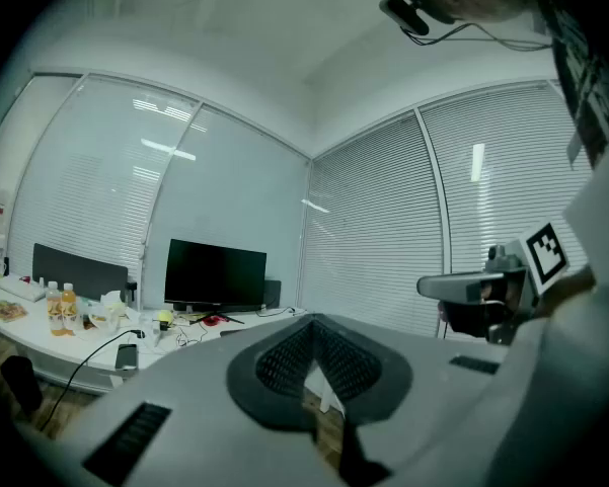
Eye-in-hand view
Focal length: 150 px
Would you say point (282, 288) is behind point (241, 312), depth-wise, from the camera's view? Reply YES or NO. YES
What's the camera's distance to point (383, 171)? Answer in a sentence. Seen from the camera, point (383, 171) lies at a depth of 100.9 centimeters.
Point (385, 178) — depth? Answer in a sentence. As far as I can tell, point (385, 178) is 99.4 centimeters from the camera.
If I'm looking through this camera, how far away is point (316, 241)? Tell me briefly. The camera depth at point (316, 241) is 141.8 centimeters.
